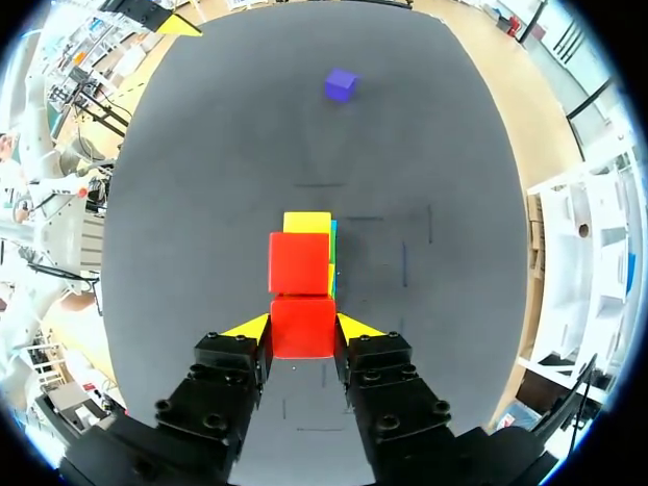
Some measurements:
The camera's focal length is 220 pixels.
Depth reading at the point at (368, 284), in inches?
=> 8.8 in
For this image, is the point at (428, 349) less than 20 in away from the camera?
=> yes
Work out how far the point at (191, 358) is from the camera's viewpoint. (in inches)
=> 8.6 in
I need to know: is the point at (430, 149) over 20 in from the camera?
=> no
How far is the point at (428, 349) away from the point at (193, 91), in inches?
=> 19.9 in
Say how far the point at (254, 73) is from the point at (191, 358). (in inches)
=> 16.4 in
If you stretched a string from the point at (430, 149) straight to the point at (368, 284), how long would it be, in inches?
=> 7.1 in
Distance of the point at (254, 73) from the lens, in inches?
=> 9.8 in
